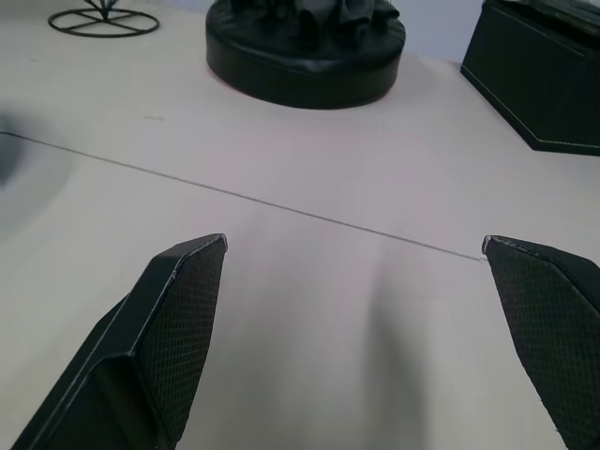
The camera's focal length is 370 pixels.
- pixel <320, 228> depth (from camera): 0.210 metres
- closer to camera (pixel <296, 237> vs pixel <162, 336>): pixel <162, 336>
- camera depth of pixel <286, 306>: 0.163 metres
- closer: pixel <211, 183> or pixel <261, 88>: pixel <211, 183>
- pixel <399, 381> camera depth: 0.143 metres
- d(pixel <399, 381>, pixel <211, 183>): 0.155 metres
